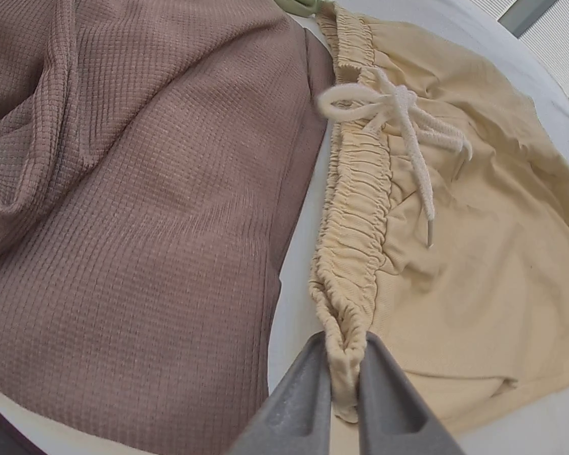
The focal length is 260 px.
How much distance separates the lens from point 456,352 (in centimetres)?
13.5

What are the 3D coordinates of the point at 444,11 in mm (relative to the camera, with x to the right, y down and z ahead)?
(323, -463, 376)

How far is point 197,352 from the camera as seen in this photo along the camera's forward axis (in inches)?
3.48

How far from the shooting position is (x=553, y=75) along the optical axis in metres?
0.845

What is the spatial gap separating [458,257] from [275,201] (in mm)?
133

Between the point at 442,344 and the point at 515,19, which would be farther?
the point at 515,19

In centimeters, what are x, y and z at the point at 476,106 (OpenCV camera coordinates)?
(17.0, -10.8, 17.8)

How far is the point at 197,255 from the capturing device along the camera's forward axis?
0.104 meters

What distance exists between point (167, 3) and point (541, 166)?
377 mm

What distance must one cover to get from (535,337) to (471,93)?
244 mm

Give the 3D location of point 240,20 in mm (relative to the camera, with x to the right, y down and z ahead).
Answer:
(-33, -123, 132)

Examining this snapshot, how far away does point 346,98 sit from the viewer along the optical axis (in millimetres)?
133

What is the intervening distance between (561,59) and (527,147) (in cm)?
160.1

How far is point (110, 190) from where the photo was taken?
102 mm

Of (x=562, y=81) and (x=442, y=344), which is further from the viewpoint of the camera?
(x=562, y=81)

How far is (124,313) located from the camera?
85 millimetres

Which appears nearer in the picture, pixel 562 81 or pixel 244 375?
pixel 244 375

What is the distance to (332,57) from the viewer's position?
0.574 feet

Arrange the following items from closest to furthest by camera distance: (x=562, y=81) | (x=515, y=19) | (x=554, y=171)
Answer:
1. (x=554, y=171)
2. (x=515, y=19)
3. (x=562, y=81)

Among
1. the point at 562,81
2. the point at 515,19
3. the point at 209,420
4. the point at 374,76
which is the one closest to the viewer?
the point at 209,420

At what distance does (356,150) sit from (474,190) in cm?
13.5

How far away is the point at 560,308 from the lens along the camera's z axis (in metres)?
0.176

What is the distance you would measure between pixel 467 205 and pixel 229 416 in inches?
8.21
